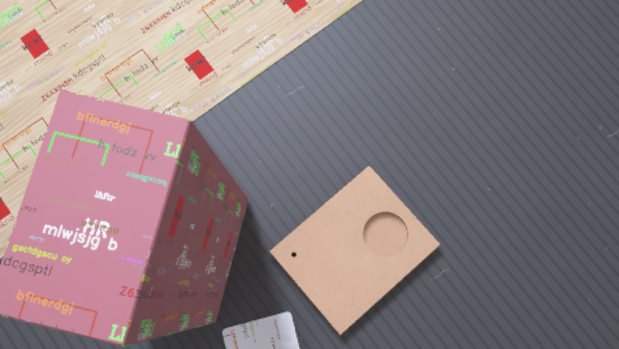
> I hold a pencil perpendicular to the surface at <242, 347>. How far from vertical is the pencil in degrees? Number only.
0
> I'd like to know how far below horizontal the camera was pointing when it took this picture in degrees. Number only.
78
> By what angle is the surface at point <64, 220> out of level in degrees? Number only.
0
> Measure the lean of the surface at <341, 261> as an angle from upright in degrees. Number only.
90
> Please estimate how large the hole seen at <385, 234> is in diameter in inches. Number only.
1.4
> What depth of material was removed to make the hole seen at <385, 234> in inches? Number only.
0.2
